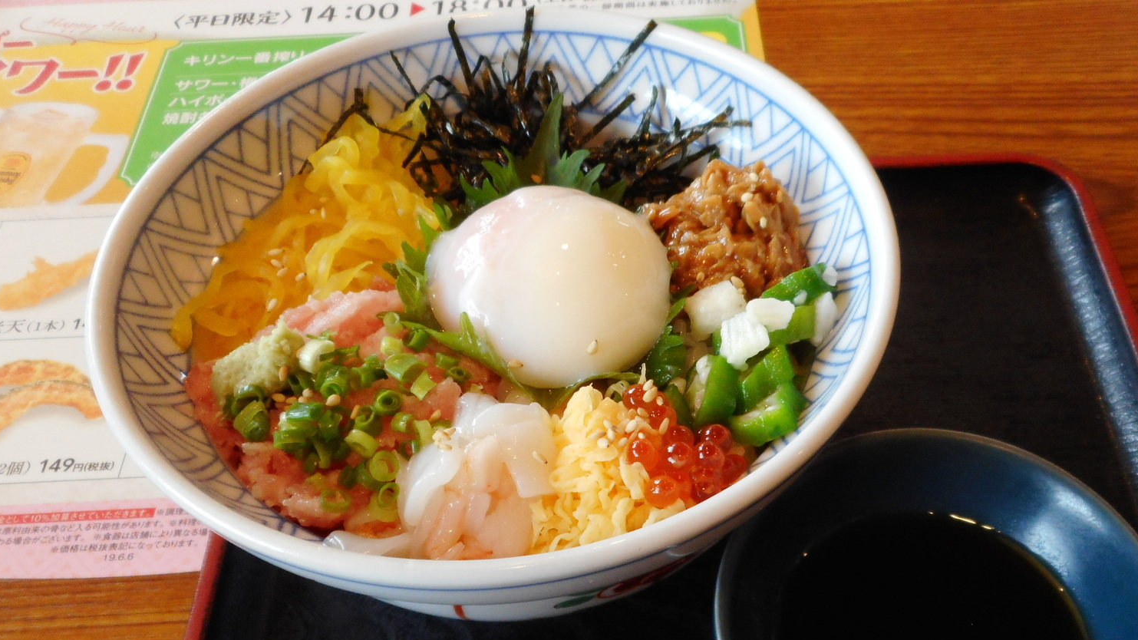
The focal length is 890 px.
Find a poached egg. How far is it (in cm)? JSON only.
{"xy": [554, 283], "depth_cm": 19.4}
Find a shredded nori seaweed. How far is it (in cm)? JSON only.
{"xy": [521, 121], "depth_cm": 22.2}
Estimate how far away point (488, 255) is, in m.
0.20
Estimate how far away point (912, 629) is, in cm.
17.6
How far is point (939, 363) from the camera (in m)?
0.22
